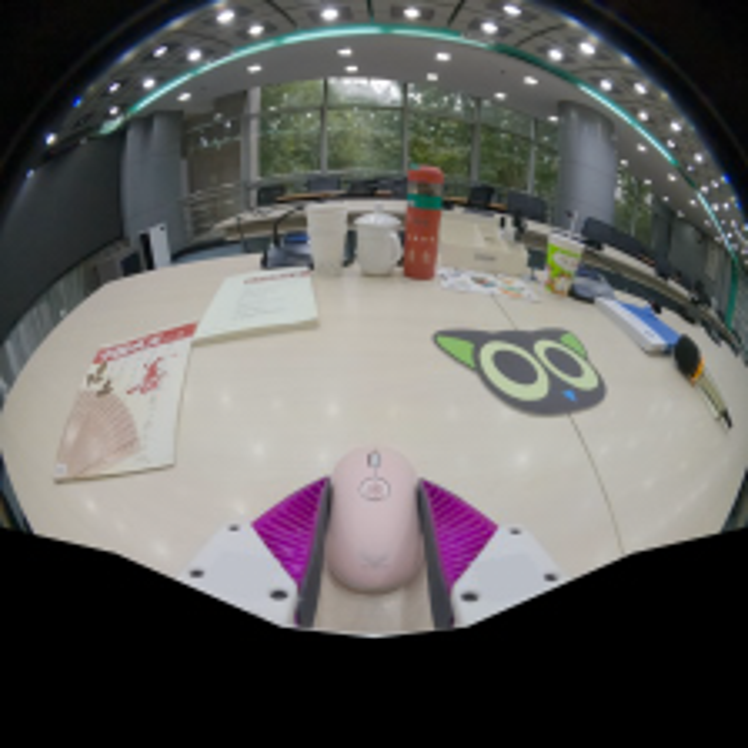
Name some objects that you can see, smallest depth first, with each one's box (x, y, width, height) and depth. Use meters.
- cat-shaped mouse pad: [434, 327, 174, 90], 0.315 m
- white paper booklet: [194, 267, 123, 74], 0.426 m
- red bottle: [404, 167, 40, 113], 0.433 m
- white lidded mug: [304, 204, 43, 73], 0.466 m
- white lidded mug: [354, 204, 50, 70], 0.499 m
- colorful sticker sheet: [437, 267, 104, 37], 0.554 m
- beige tissue box: [441, 210, 87, 67], 0.609 m

